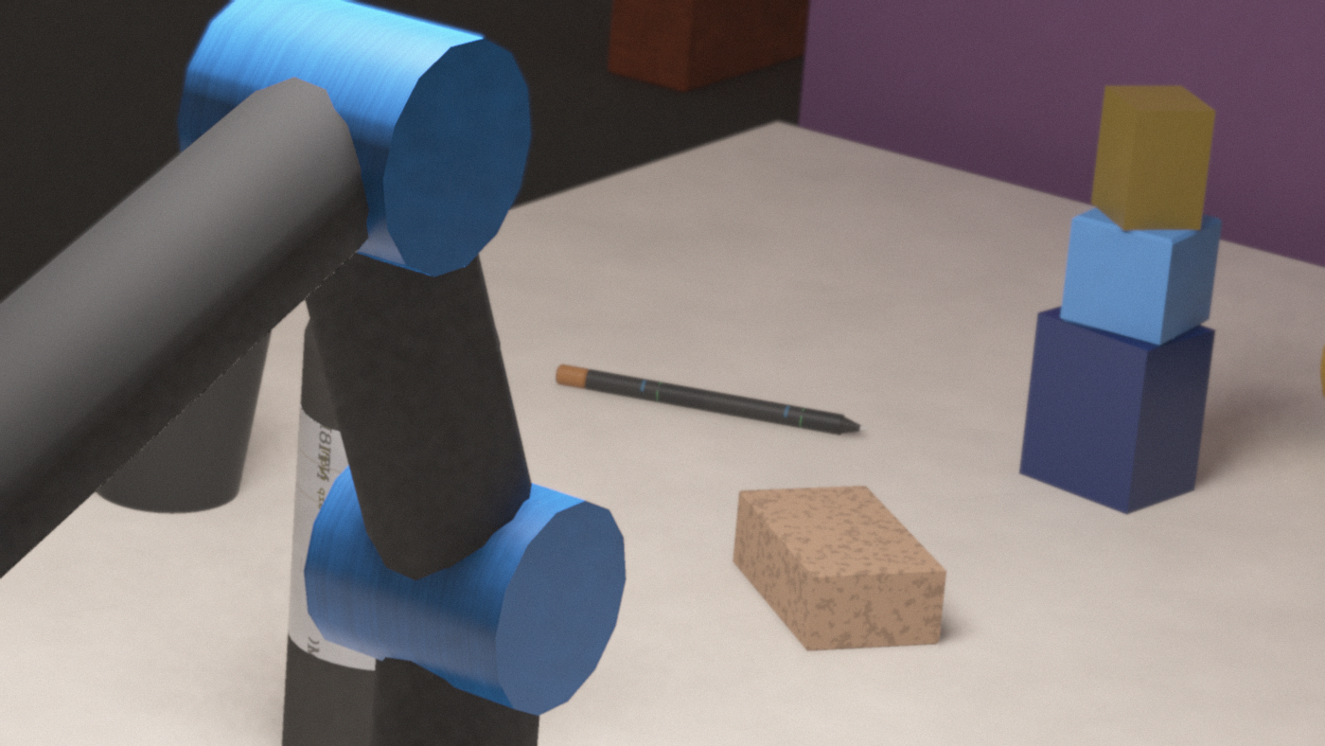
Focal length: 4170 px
What's the camera's distance to the block @ column 1115, row 413 (feet)? Answer: Around 5.1 feet.
Camera-wise, the pen @ column 706, row 400 or the box @ column 839, row 568, which is closer? Answer: The box.
how much behind the point at column 217, row 486 is the point at column 1082, row 203
(in feet) Answer: Around 1.6 feet.
Please determine whether the point at column 1069, row 414 is closer to the camera than the point at column 1252, row 153. Answer yes or no. Answer: Yes.
Tell me the distance from the viewpoint to the point at column 333, row 293. (in feet) Answer: Around 3.5 feet.
whether the point at column 399, row 726 is farther from the viewer than the point at column 627, row 569
Answer yes or no. Answer: No.
How far would I have to move to get from the point at column 399, row 726 to the point at column 333, row 293 in a straight line (feet)? Answer: Around 0.5 feet.
